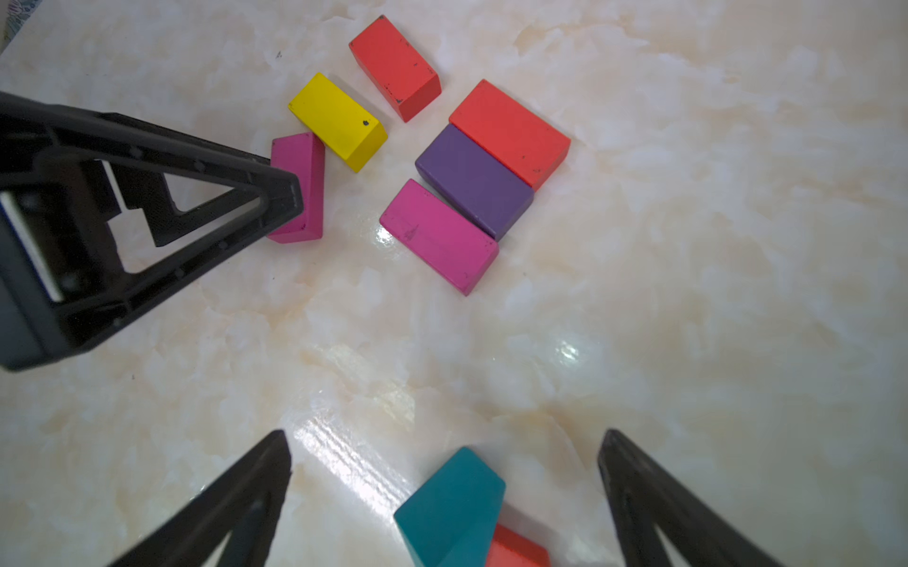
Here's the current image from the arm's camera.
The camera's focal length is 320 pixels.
Q: Break down the path from the hand to the red block at column 515, row 546 into its three gripper-frame parts.
A: Looks like 2.9 cm right, 6.5 cm down and 0.7 cm forward.
Q: How big is the gap between the gripper tips and the teal wedge at column 452, row 506?
A: approx 5.1 cm
